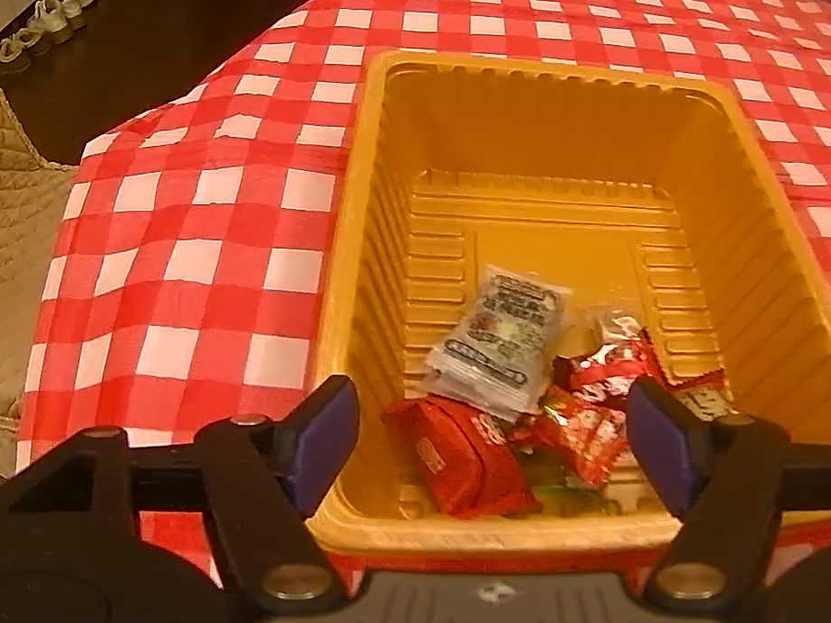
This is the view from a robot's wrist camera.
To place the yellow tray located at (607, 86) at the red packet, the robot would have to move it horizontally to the left in the image.
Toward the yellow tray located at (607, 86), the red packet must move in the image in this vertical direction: up.
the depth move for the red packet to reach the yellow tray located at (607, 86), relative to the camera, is farther
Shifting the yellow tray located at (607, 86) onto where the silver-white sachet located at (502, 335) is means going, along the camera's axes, 6.2 centimeters left, 12.6 centimeters down and 10.2 centimeters back.
